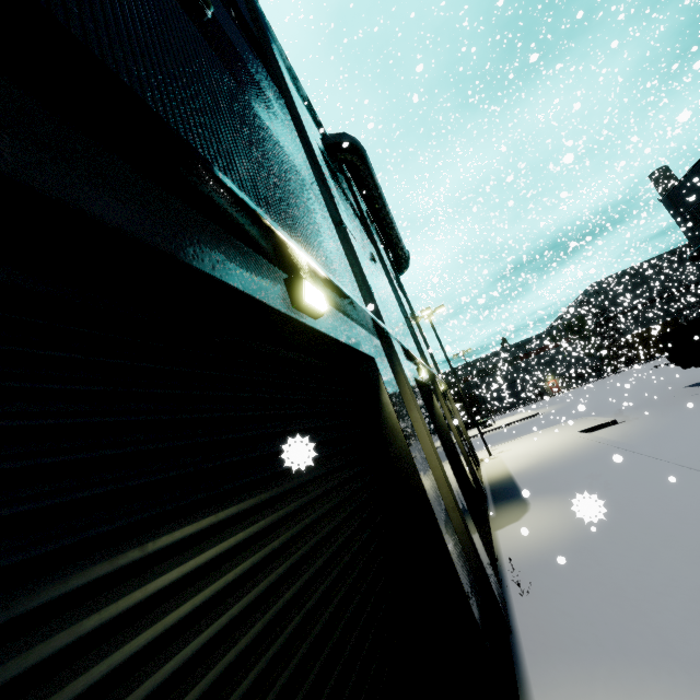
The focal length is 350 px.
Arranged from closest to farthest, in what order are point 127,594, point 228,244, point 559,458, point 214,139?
1. point 127,594
2. point 228,244
3. point 214,139
4. point 559,458

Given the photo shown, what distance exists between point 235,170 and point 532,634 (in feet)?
22.6

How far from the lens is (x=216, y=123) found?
121 inches

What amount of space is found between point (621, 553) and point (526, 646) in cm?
273

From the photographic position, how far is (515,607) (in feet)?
18.6

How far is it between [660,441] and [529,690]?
12614 millimetres

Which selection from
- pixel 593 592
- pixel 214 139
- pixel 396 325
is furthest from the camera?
pixel 396 325

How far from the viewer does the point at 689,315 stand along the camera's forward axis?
37062 millimetres

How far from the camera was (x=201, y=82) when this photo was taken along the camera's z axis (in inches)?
125

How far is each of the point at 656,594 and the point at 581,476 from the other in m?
7.04

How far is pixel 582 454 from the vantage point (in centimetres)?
1374

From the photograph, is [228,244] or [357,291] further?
[357,291]

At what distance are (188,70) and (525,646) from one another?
301 inches

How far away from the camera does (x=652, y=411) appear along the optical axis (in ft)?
59.8

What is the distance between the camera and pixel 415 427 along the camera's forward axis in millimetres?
5941

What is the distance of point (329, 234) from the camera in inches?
243

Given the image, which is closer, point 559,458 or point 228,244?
point 228,244

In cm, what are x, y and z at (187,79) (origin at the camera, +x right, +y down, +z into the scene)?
(-134, -223, 288)

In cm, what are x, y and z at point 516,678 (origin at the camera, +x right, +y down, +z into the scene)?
(204, 402, 429)

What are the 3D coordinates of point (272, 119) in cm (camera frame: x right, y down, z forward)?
(-125, -374, 568)

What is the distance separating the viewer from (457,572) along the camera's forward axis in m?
4.52

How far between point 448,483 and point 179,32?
6.47 meters

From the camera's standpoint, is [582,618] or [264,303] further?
[582,618]
